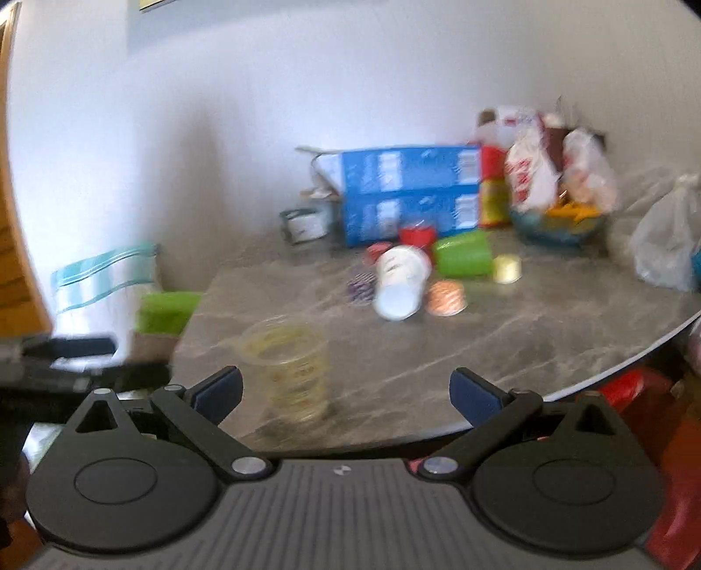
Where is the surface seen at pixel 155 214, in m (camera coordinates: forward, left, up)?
(0.838, 0.578, 0.239)

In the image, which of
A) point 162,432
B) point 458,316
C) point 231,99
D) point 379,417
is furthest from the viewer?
point 231,99

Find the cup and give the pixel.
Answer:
(291, 368)

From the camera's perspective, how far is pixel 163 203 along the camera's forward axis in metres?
0.830

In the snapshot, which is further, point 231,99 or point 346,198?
point 231,99

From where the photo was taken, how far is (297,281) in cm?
56.5

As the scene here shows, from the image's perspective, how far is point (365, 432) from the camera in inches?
9.75

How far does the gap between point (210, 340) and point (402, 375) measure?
0.257 meters

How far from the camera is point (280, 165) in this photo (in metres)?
0.843

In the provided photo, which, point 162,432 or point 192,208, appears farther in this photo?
point 192,208

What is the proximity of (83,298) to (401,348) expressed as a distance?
3.262 feet

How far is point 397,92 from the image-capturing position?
0.798 m

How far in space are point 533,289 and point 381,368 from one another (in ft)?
0.897

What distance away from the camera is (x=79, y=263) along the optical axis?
814 millimetres

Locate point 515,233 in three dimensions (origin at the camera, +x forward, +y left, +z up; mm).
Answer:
(673, -384, 138)

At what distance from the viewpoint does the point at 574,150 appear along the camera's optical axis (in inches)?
18.95

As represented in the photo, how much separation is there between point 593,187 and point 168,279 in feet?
3.762

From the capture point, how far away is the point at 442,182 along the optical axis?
0.654m
